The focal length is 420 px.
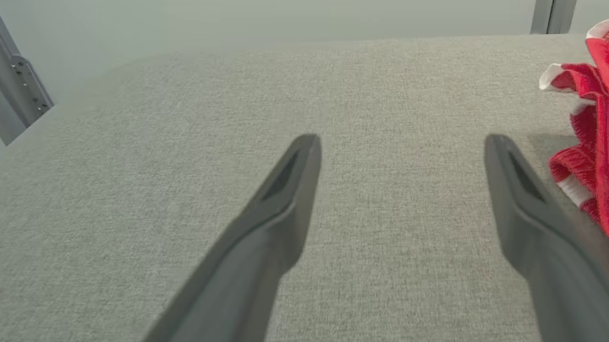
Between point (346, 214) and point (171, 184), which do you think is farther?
point (171, 184)

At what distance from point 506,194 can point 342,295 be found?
140 millimetres

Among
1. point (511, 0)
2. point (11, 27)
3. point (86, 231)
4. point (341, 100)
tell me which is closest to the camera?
point (86, 231)

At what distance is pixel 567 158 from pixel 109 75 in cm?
45.3

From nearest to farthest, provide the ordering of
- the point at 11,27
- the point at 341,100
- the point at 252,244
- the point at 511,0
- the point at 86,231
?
the point at 252,244, the point at 86,231, the point at 341,100, the point at 511,0, the point at 11,27

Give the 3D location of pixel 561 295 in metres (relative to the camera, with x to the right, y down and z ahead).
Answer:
(0.042, 0.021, 0.064)

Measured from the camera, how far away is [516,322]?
0.182 metres

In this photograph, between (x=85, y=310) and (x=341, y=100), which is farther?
(x=341, y=100)

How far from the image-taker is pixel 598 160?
163mm

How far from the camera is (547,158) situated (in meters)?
0.245

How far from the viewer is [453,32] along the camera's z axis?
694 mm

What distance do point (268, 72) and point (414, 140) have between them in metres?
0.179

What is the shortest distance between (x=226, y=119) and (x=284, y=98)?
0.050 meters

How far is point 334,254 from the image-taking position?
22.7 centimetres

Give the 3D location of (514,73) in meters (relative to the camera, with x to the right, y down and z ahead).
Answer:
(0.185, -0.086, 0.332)

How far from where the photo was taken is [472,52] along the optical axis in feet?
1.239

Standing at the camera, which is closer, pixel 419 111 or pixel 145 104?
pixel 419 111

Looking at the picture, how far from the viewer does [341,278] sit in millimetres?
216

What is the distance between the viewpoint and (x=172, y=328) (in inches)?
2.59

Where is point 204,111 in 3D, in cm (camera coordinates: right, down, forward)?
(-8.1, -5.1, 36.1)

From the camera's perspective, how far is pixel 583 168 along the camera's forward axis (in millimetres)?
199

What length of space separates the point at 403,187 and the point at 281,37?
0.578 meters

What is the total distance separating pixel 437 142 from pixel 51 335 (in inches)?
9.37
